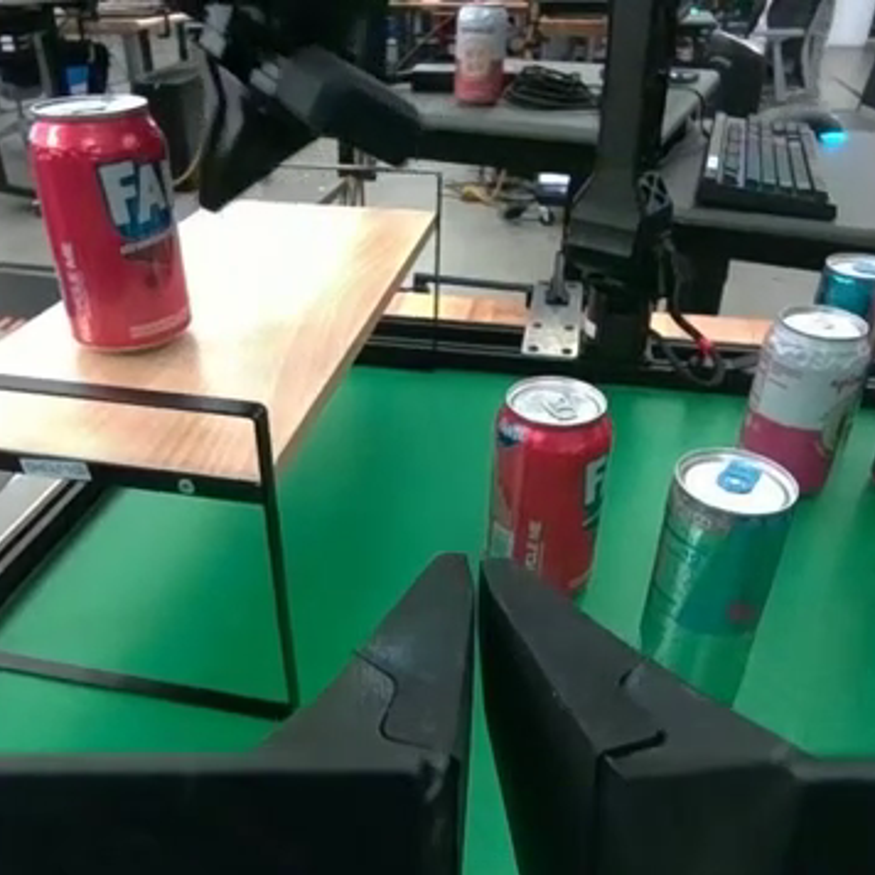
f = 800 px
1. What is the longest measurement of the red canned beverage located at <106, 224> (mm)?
Probably 124 mm.
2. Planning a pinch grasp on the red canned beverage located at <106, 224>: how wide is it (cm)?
About 6.1 cm.
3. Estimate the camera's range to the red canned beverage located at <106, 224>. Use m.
0.383 m.
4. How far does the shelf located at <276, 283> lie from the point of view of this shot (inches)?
20.4 in or so.
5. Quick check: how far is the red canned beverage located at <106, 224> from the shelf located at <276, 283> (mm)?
approx 148 mm
